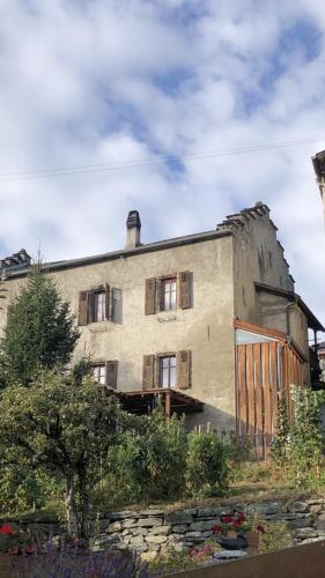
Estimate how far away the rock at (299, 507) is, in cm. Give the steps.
Opposite edges: (288, 507), (308, 507)
Physical span ≈ 36.3 cm
Apparent span = 308 − 288 = 20 px
Focal length ≈ 680 px
Depth = focal length × physical span / apparent span = 680 × 36.3 / 20 = 1234.2 cm
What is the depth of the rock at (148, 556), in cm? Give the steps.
Opposite edges: (140, 557), (157, 554)
Physical span ≈ 30.5 cm
Apparent span = √((157 − 140)² + (557 − 554)²) = 17 px
Depth = focal length × physical span / apparent span = 680 × 30.5 / 17 = 1220.0 cm
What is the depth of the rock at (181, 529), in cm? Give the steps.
Opposite edges: (172, 529), (188, 529)
Physical span ≈ 29.1 cm
Apparent span = 188 − 172 = 16 px
Depth = focal length × physical span / apparent span = 680 × 29.1 / 16 = 1236.8 cm
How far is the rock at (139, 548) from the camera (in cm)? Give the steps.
Opposite edges: (128, 547), (147, 547)
Physical span ≈ 35.1 cm
Apparent span = 147 − 128 = 19 px
Depth = focal length × physical span / apparent span = 680 × 35.1 / 19 = 1256.2 cm
